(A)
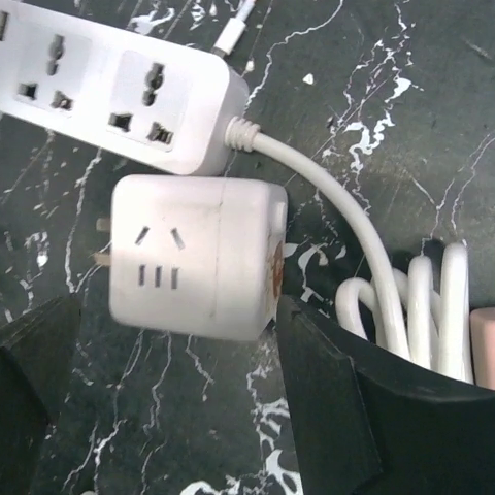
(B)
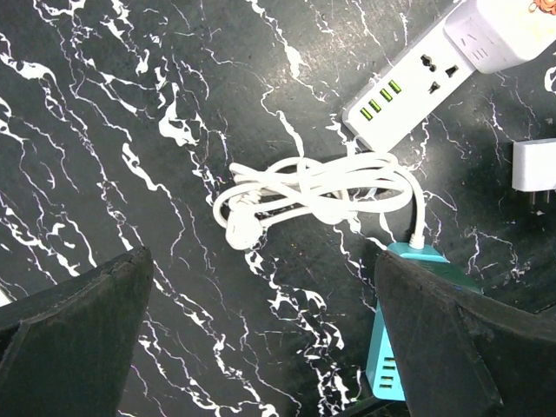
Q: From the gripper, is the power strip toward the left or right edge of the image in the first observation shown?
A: Left
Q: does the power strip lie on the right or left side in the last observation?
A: Right
